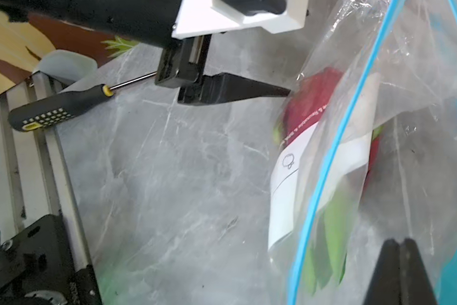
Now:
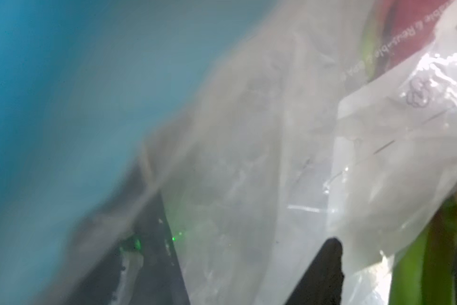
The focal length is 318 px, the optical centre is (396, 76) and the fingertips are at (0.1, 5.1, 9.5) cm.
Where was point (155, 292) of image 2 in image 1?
out of view
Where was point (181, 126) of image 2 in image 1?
[123, 204]
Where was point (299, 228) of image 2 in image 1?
[222, 272]
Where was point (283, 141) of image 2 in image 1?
[214, 208]
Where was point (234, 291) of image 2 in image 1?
out of view
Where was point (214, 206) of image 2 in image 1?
[148, 270]
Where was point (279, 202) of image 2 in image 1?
[205, 255]
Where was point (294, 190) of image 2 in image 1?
[219, 244]
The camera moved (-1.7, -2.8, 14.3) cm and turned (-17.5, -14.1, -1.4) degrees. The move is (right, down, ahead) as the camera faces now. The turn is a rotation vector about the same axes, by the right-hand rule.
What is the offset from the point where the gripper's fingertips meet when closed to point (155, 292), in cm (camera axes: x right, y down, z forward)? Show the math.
In image 1: out of view, so can't triangulate
Estimated depth ≈ 21.4 cm
Right of the camera ≈ -16.3 cm
Down from the camera ≈ 13.7 cm
From the fingertips = (right, down, depth) - fingertips = (-16.3, 13.7, 21.4) - (0.1, 5.1, 9.5) = (-16.4, 8.6, 11.9) cm
If I closed now, would that point be between the fingertips? no
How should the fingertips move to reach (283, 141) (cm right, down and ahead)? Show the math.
In image 1: (214, 208)
Lens distortion: small, but non-square pixels can throw off triangulation
Estimated depth ≈ 22.1 cm
Right of the camera ≈ -7.8 cm
Down from the camera ≈ 4.2 cm
From the fingertips = (right, down, depth) - fingertips = (-7.8, 4.2, 22.1) - (0.1, 5.1, 9.5) = (-7.9, -0.9, 12.6) cm
If I closed now, would that point be between the fingertips? no
